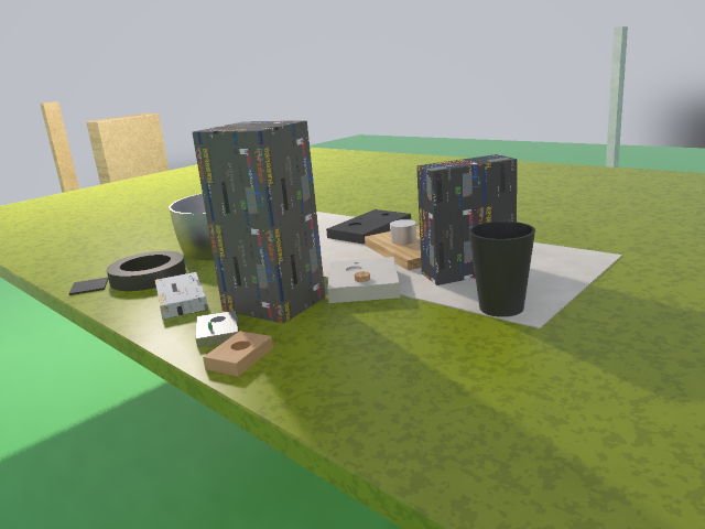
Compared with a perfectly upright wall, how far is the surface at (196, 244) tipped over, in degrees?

8

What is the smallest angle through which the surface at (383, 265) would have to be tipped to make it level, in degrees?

0

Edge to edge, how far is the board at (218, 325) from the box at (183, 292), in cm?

4.4

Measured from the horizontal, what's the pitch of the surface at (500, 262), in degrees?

83

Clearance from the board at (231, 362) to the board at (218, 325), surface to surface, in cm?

0.6

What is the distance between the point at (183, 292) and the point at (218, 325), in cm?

12.0

